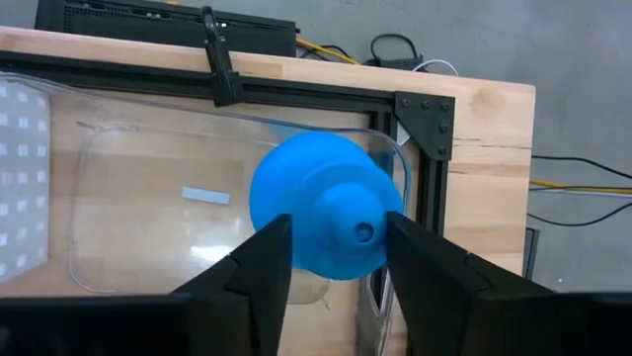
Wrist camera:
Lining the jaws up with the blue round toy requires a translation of 0.3 inches to the left and 0.6 inches up.
